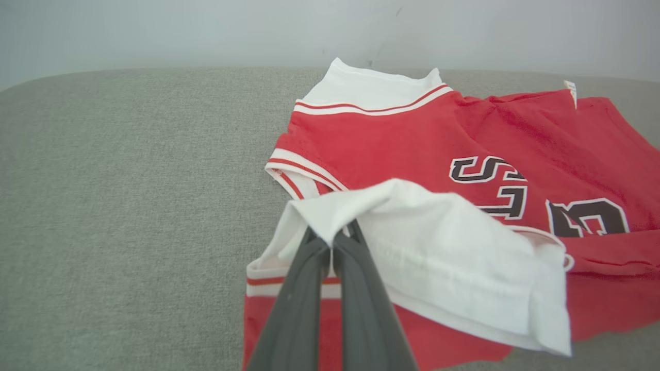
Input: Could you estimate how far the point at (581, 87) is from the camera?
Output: 325 millimetres
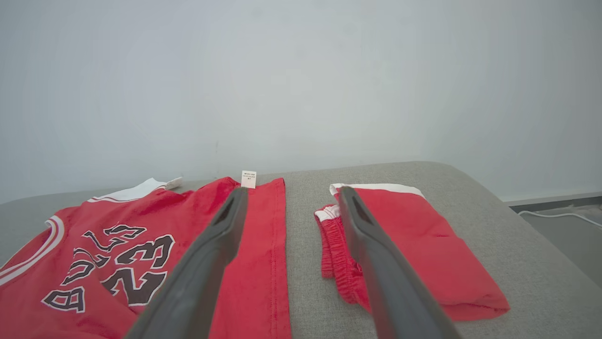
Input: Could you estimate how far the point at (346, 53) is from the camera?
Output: 497 millimetres
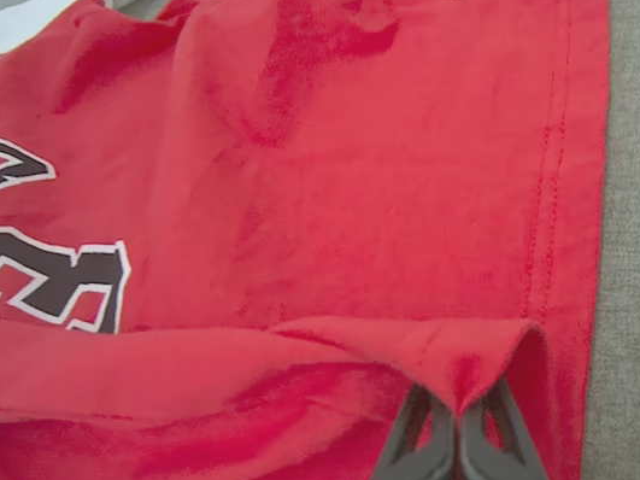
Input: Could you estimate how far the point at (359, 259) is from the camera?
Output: 169 millimetres
